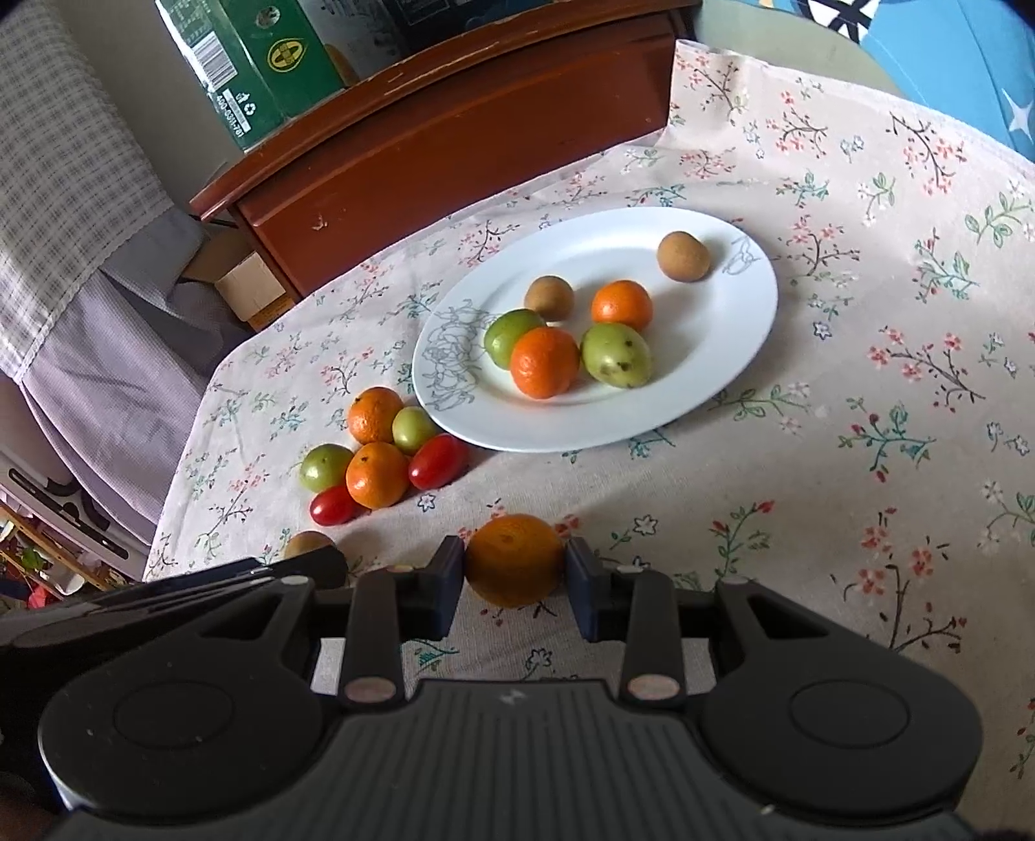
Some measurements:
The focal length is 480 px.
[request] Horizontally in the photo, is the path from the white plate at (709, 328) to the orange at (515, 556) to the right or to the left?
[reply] Left.
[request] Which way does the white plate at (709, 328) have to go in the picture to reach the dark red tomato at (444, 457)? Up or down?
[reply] Down.
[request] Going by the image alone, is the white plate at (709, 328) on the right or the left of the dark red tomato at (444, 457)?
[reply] Right.
